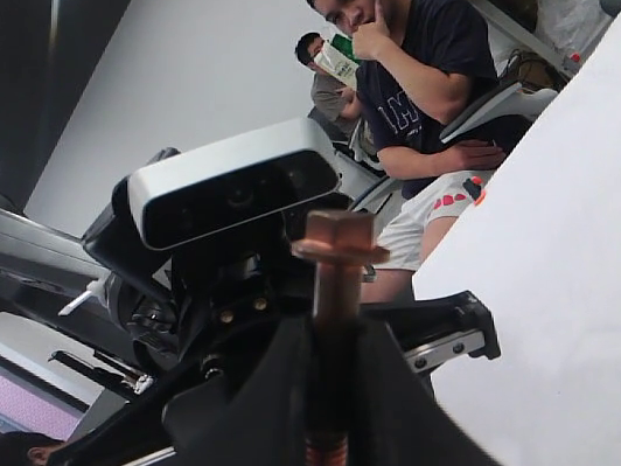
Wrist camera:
**Question:** camera to point (192, 94) distance pls
(in meters)
**Answer:** About 3.61 m from the camera.

**Question:** In three-dimensional space, how far apart are point (167, 87) and point (53, 193) in meters?
**Answer:** Looks like 1.08 m.

**Question:** What's the camera depth reading for point (435, 314) in meters?
**Answer:** Looks like 0.17 m.

**Question:** Relative to the camera, is point (167, 87) nearer than point (42, 252)?
**Answer:** no

**Question:** What depth does the camera see point (53, 193) at in meters?
**Answer:** 3.90 m.

**Question:** In this image, is point (165, 20) over 7.9 m away from the camera?
**Answer:** no

